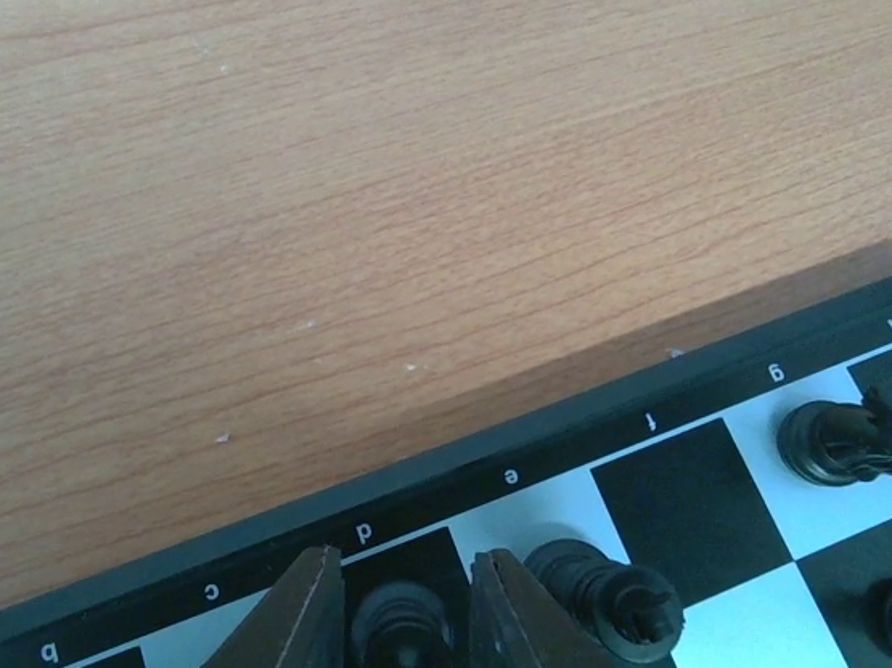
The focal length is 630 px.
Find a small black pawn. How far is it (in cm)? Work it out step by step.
Position in the image: (402, 636)
Edge pixels: (360, 666), (453, 635)
Apparent size = √((453 - 360)² + (666 - 635)²) = 98 px
Actual size ≈ 1.9 cm
Depth = focal length × actual size / apparent size = 630 × 1.9 / 98 = 12.2 cm
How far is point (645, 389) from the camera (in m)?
0.134
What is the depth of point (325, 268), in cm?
15.8
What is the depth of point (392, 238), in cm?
16.0
